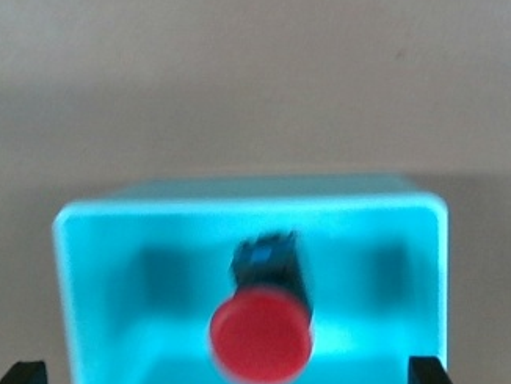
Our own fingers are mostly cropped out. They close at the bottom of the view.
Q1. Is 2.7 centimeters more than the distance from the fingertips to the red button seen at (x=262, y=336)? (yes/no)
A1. no

